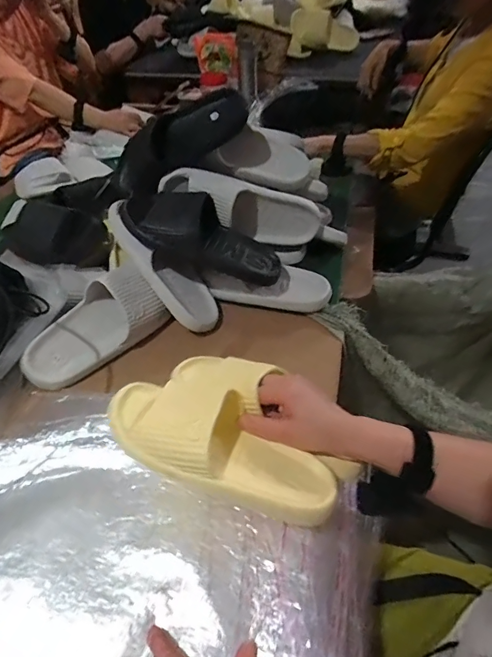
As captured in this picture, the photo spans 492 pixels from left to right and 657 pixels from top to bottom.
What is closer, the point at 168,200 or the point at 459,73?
the point at 168,200

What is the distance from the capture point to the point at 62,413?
58.2cm

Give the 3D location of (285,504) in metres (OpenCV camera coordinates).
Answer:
(0.039, 0.172, 0.397)

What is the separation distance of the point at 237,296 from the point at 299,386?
308 mm

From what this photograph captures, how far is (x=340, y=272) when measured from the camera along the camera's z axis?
0.825 metres

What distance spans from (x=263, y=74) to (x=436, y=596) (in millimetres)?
1671

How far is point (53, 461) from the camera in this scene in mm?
521

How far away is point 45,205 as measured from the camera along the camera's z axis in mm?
790

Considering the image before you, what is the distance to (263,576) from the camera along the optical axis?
16.95 inches

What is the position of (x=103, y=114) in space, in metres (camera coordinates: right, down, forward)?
(-0.479, -0.716, 1.360)

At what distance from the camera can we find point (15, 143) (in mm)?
1538

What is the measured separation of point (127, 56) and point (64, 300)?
1893mm

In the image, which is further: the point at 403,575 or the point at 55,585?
the point at 403,575

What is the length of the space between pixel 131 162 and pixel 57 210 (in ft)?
0.565

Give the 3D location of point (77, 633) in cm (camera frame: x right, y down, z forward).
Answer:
(-16.8, 30.3, 40.4)

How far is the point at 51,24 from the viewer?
144.0 centimetres

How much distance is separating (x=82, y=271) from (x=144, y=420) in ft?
1.390

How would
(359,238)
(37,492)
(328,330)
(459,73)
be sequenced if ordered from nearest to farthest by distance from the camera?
(37,492) < (328,330) < (359,238) < (459,73)

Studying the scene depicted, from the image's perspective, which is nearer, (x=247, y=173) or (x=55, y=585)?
(x=55, y=585)

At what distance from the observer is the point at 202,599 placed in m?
0.419

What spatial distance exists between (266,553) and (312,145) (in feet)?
3.080

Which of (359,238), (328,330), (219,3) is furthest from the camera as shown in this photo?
(219,3)

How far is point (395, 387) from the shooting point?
725 mm
